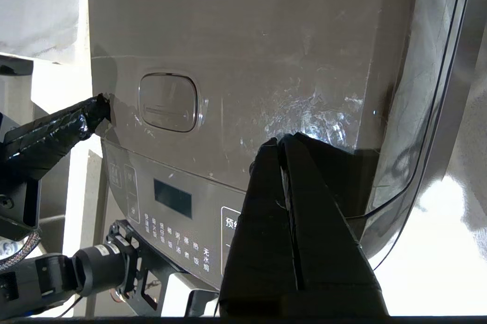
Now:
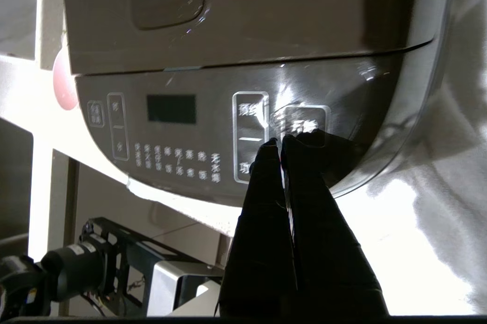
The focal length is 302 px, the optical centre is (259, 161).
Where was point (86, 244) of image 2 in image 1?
[111, 245]
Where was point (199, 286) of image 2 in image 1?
[209, 302]
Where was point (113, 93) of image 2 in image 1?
[128, 165]
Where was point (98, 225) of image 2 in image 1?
[123, 228]
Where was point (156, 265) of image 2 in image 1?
[172, 275]
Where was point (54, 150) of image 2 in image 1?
[90, 150]
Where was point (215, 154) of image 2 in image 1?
[206, 249]
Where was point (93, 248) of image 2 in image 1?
[117, 250]
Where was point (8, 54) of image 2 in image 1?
[53, 62]
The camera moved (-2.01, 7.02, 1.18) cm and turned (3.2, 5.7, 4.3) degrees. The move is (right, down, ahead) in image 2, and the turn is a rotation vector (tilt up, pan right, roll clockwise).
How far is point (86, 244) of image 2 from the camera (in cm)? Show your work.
In image 1: (111, 245)
Lens distortion: small
Corrected for the turn = (111, 245) rotated by (-3.2, -5.7, -4.3) degrees = (76, 282)
Disparity in y = 282 - 244 = 38 px
Pixels from centre = 282 - 161 = 121 px
Depth = (focal length * move down - pixels from centre * move ahead) / disparity = (302 * 7.02 - 121 * 1.18) / 38 = (2120.04 - 142.78) / 38 = 1977.26 / 38 = 52.0 cm
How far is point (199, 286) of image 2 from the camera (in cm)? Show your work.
In image 1: (209, 302)
Lens distortion: small
Corrected for the turn = (209, 302) rotated by (-3.2, -5.7, -4.3) degrees = (188, 331)
Disparity in y = 331 - 286 = 45 px
Pixels from centre = 331 - 161 = 170 px
Depth = (focal length * move down - pixels from centre * move ahead) / disparity = (302 * 7.02 - 170 * 1.18) / 45 = (2120.04 - 200.6) / 45 = 1919.44 / 45 = 42.7 cm
